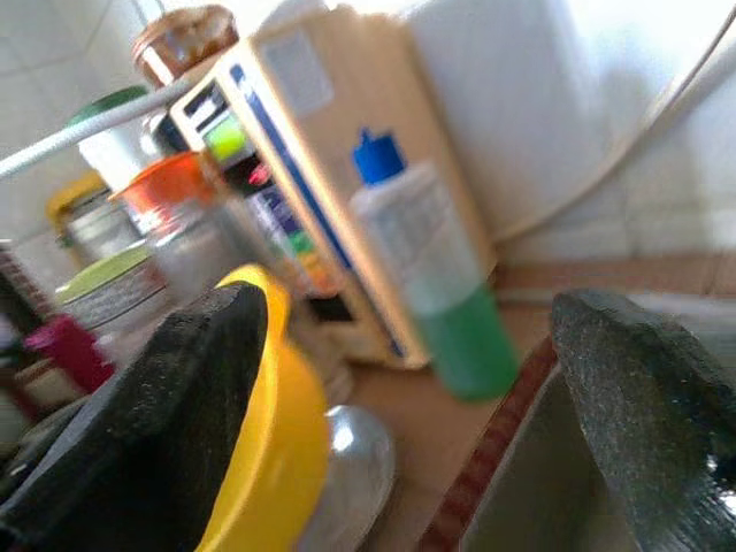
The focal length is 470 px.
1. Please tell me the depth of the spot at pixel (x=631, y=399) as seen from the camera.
2.8 inches
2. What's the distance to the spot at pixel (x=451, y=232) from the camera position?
11.6 inches
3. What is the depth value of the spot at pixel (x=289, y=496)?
6.0 inches
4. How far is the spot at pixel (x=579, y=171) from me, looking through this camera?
15.2 inches
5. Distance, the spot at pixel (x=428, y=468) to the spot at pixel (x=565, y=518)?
4.6 inches
